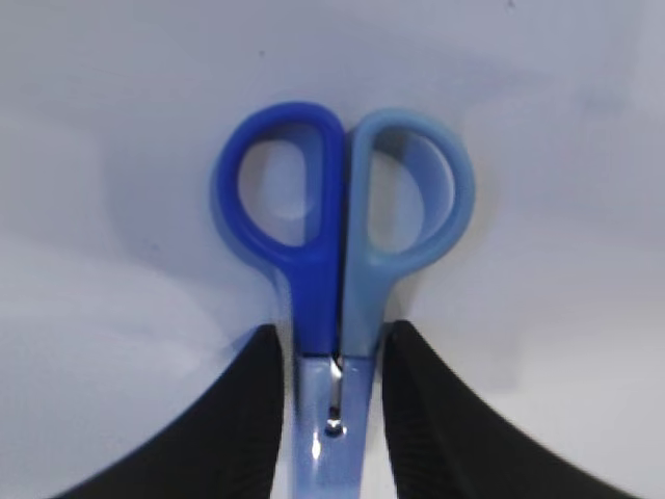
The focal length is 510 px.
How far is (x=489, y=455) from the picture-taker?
0.223ft

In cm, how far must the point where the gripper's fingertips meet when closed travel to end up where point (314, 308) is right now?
1.4

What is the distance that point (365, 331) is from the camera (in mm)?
113

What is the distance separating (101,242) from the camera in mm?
113

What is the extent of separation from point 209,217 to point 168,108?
0.96 inches

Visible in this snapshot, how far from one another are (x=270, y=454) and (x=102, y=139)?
0.239ft

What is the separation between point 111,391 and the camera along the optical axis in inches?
4.84

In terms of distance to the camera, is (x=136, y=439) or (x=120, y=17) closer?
(x=120, y=17)

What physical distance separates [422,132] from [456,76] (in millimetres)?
14

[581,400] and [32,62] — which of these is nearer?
[32,62]

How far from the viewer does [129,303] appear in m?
0.117

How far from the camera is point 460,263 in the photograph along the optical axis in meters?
0.120

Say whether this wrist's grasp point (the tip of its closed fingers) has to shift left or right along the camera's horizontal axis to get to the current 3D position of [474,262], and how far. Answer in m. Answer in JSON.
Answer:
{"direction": "right", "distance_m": 0.034}

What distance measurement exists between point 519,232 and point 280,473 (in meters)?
0.083

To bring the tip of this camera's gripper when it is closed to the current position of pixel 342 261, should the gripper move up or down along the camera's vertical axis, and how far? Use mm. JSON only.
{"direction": "up", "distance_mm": 18}

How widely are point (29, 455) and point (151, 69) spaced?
9.9 centimetres

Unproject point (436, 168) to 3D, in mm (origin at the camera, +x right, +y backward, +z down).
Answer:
(22, -112, -13)

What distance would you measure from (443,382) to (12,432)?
4.16 inches

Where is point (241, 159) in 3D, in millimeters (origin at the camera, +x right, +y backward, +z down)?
(-20, -108, -15)

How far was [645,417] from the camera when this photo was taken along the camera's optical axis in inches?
5.27

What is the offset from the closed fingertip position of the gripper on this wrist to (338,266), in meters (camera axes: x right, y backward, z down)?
(0.002, 0.011, -0.017)

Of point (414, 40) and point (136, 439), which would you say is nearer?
point (414, 40)

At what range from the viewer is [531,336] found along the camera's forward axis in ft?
0.413

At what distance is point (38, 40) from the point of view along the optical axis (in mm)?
102

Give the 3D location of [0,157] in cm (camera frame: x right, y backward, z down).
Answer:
(-7.0, -10.7, -1.5)
